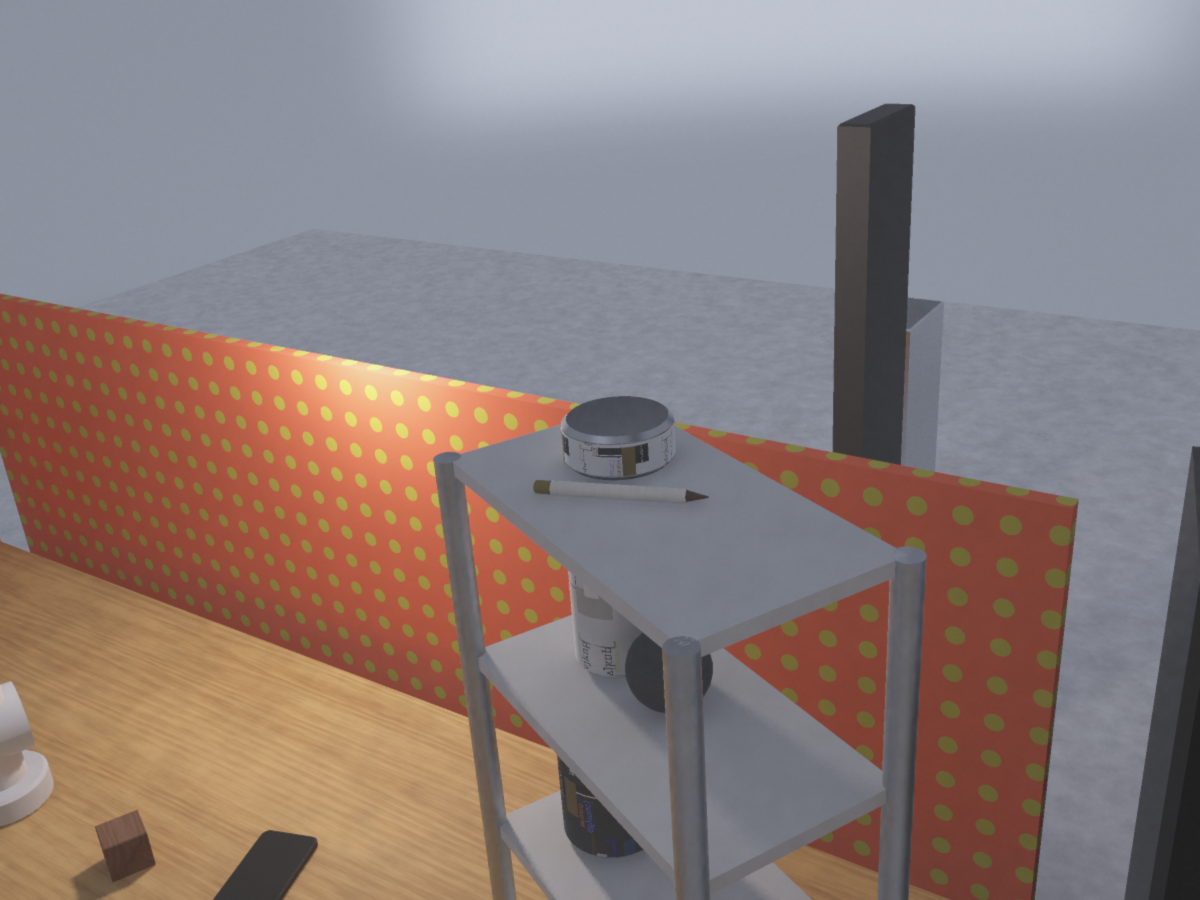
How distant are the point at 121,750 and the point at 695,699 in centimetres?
109.7

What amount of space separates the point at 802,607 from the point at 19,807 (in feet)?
3.620

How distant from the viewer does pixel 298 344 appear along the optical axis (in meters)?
5.296

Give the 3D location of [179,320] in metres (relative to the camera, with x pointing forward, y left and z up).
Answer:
(5.741, 2.000, 0.616)

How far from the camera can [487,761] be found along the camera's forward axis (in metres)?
1.045

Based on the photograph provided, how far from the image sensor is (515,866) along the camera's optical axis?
1.297 metres

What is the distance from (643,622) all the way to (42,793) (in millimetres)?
1043

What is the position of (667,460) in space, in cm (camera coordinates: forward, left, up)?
(89.0, -5.0, -0.8)

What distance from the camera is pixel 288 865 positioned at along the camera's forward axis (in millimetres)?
1309

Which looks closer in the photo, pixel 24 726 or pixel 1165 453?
pixel 24 726

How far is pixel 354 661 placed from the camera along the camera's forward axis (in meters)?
1.749

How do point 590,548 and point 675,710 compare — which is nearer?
point 675,710

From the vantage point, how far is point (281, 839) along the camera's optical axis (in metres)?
1.347

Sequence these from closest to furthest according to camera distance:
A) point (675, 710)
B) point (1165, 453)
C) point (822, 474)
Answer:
point (675, 710)
point (822, 474)
point (1165, 453)

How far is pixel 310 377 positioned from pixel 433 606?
0.340m

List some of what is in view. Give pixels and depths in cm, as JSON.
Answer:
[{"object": "cube", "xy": [125, 845], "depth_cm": 130.7}, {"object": "pen", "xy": [616, 491], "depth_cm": 84.7}]

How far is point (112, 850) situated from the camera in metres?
1.301

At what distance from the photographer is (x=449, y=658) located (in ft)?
5.325
